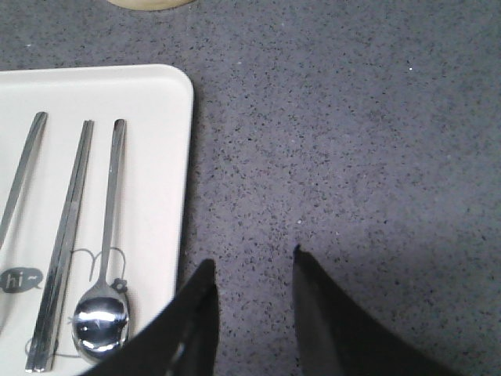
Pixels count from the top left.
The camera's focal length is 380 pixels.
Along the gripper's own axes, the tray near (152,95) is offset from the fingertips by 8.7cm left, 2.1cm up and 23.7cm forward.
